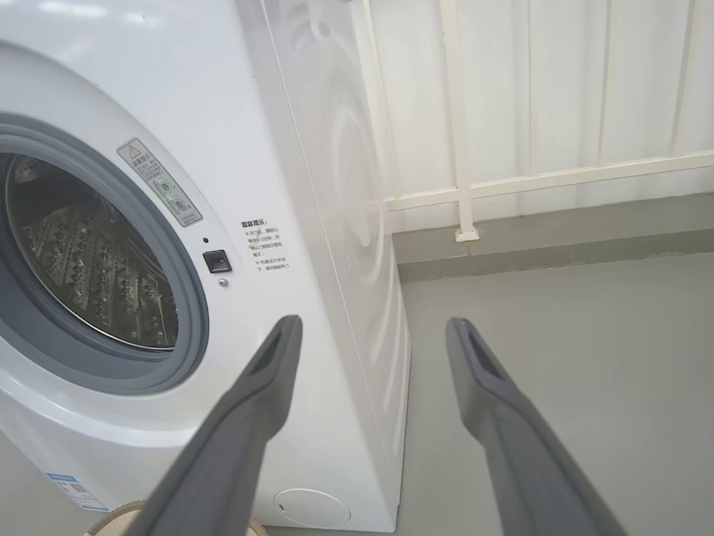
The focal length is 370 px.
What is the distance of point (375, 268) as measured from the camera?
56.1 cm

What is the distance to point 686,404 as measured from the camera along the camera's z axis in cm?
58.5

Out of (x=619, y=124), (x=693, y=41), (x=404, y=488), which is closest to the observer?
(x=404, y=488)

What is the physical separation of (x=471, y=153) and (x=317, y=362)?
105.7cm

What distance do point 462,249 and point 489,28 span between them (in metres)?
0.624

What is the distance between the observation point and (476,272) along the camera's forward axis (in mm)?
1131

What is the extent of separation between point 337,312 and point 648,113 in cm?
114.2

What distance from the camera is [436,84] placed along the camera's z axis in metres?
1.083

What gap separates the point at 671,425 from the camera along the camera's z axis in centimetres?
56.1

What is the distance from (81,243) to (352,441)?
1.962ft

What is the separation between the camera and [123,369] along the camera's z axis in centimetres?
48.4

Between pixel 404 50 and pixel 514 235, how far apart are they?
62.8 cm

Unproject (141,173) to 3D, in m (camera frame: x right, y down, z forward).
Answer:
(-0.185, -0.081, 0.323)

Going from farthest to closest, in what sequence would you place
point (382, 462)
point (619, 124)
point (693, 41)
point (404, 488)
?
point (619, 124), point (693, 41), point (404, 488), point (382, 462)

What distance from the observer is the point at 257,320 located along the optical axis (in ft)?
1.209

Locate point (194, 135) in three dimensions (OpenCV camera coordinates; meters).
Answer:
(-0.121, -0.098, 0.280)

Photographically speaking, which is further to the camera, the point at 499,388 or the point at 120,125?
the point at 120,125

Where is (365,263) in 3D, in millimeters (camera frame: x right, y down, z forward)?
(11, -5, 490)

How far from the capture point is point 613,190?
1.173m

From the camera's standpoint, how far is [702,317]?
75.7 cm

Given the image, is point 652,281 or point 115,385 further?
point 652,281

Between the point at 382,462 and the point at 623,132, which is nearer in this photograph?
the point at 382,462

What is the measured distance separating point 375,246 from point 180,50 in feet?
1.235
